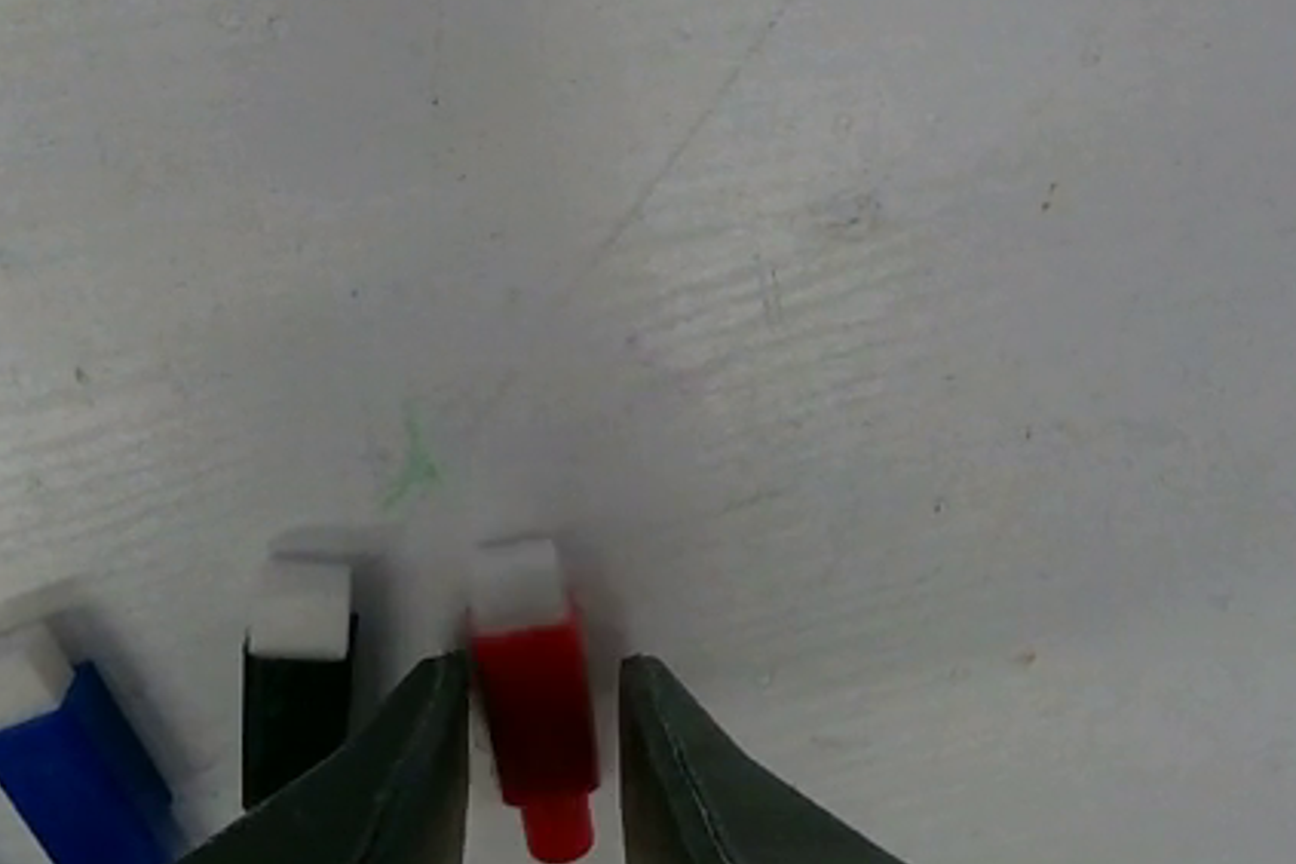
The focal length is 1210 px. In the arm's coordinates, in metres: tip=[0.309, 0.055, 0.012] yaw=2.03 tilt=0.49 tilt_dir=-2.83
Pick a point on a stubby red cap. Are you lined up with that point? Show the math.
Stubby red cap: pixel (559, 825)
Where the gripper would land: (540, 629)
Gap right in the picture ≈ 0.002 m
Gap up in the picture ≈ -0.028 m
Picture right, in the arm's axes = (cos(yaw), sin(yaw)) = (cos(2.03), sin(2.03)) = (-0.443, 0.896)
Picture up, in the arm's axes = (-sin(yaw), cos(yaw)) = (-0.896, -0.443)
Move = gap right · picture right + gap up · picture up = 0.002 · (-0.443, 0.896) + (-0.028) · (-0.896, -0.443) = (0.024, 0.014) m
Target = tip + move = (0.309, 0.055) + (0.024, 0.014) = (0.333, 0.069) m
Distance to move = √(0.024² + 0.014²) = 0.028 m
Lined up (within 0.02 m)? 0.028 ≥ 0.02, so no
